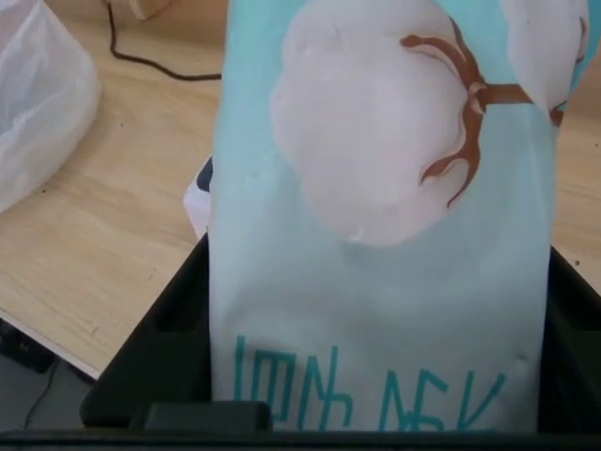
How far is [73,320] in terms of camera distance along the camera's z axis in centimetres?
31.1

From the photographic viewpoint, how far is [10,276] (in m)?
0.349

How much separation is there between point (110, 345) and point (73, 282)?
71mm

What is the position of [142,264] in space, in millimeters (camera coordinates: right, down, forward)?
(-122, 31, 330)

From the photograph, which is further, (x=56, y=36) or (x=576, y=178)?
(x=56, y=36)

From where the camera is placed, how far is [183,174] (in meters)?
0.389

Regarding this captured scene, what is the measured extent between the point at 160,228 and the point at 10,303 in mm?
122

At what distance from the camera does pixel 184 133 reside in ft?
1.406

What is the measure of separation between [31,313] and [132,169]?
15.0 centimetres

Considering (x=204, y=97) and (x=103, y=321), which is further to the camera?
(x=204, y=97)

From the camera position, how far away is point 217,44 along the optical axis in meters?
0.539

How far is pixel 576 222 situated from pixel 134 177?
1.247ft

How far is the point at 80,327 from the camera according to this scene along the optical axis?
30.6 cm

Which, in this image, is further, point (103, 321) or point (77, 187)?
point (77, 187)

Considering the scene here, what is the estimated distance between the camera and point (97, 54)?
57.7 cm

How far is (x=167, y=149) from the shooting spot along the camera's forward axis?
41.6cm

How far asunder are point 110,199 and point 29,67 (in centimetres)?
13.4

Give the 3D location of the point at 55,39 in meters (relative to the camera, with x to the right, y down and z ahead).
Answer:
(-0.228, -0.175, 0.404)

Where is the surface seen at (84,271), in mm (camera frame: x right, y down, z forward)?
(-169, 36, 337)

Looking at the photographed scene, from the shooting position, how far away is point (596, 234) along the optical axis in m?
0.279

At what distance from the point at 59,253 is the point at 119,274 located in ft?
0.216
